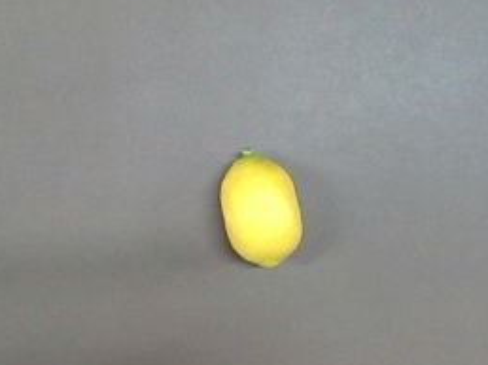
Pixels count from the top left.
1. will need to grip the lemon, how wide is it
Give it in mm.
around 56 mm
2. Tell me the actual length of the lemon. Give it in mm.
around 93 mm
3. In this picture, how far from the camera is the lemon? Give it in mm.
around 551 mm
